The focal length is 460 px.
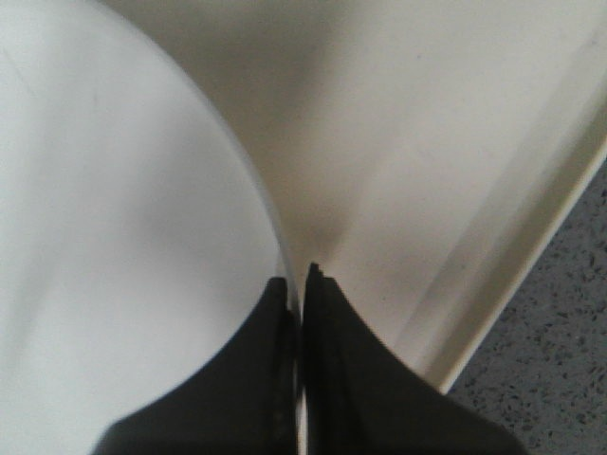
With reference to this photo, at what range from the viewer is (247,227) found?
15.0 centimetres

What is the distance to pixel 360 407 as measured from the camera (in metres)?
0.07

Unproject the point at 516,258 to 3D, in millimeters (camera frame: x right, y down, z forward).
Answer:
(69, 17, 153)

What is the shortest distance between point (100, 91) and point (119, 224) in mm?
43

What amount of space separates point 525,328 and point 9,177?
182mm

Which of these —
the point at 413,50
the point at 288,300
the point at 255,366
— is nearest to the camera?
the point at 255,366

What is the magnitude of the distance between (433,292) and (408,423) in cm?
9.8

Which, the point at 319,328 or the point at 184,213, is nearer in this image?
the point at 319,328

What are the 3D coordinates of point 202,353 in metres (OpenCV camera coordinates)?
(-0.034, 0.049, 0.157)

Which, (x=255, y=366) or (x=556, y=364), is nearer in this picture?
(x=255, y=366)

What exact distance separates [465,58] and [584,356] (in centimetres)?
10.7

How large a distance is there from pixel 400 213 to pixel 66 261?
0.12 m

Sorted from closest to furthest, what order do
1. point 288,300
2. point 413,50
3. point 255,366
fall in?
point 255,366
point 288,300
point 413,50

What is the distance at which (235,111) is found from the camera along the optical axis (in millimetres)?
150

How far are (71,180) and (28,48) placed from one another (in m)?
0.04

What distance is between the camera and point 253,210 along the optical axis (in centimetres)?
14.9

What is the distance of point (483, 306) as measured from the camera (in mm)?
154

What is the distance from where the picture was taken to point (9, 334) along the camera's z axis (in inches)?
6.66

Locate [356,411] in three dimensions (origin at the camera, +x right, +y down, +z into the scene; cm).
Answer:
(0.7, 2.8, 6.4)

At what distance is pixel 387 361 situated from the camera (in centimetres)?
8.0

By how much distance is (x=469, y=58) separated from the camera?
14.3cm

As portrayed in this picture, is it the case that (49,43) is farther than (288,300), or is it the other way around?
(49,43)

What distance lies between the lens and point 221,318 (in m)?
0.15
